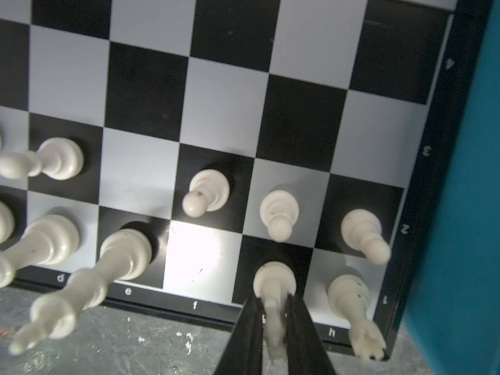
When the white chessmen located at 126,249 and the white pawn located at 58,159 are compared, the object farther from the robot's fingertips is the white pawn.
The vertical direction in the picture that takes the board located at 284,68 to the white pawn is down.
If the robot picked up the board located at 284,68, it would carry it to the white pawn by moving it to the left in the frame.
